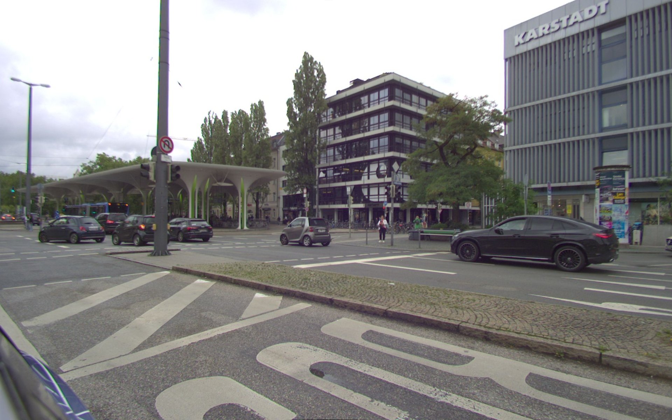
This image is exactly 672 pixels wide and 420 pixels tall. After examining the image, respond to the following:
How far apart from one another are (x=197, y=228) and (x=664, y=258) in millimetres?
21631

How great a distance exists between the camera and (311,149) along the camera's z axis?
2188 inches

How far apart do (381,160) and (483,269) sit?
4337 centimetres

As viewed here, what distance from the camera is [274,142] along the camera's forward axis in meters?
77.0

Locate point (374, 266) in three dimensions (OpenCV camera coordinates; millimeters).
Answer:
(1287, 1675, 10341)

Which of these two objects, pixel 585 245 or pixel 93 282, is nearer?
pixel 93 282

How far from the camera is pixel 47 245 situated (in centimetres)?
1830

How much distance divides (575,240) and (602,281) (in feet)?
6.51

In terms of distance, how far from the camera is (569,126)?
32.3m

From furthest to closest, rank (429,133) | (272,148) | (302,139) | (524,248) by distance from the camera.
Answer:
(272,148), (302,139), (429,133), (524,248)

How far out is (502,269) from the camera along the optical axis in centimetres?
1000

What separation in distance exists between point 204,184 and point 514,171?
35399mm

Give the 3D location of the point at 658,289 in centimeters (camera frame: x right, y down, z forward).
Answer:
(674, 162, 718)

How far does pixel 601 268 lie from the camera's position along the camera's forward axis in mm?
9223

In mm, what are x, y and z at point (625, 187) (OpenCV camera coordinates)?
(14776, -1054, 17514)

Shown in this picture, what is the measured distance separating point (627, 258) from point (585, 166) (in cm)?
2740

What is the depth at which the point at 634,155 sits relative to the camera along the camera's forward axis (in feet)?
93.6

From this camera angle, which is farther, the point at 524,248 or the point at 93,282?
the point at 524,248

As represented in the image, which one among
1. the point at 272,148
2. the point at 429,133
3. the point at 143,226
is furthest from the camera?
the point at 272,148

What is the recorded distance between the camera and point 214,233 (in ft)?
67.4

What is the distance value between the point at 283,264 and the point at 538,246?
766cm

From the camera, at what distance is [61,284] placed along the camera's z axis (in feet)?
24.1
